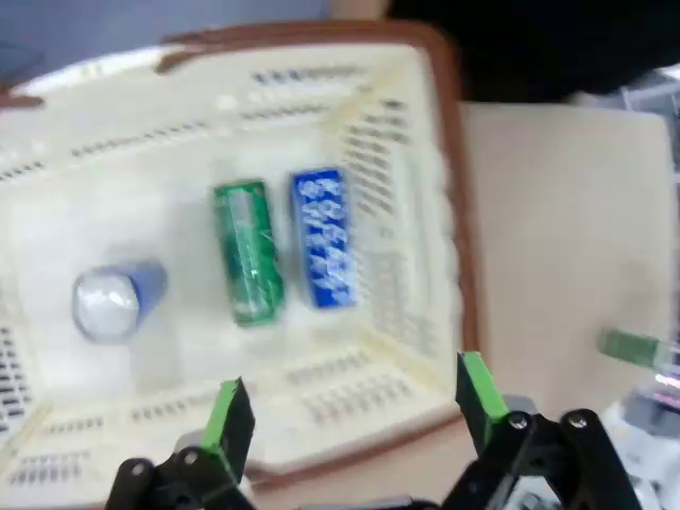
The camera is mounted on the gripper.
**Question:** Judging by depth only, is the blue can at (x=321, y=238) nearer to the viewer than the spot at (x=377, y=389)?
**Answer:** No

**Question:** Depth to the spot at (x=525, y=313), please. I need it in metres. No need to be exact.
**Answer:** Approximately 0.50 m

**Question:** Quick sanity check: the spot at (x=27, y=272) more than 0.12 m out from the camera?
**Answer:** Yes

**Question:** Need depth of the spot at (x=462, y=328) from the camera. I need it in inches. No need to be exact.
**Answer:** Approximately 9 in

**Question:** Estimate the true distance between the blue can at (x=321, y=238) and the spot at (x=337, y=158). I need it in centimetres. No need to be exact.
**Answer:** Approximately 9 cm

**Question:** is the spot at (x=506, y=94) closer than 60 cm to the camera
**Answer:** Yes

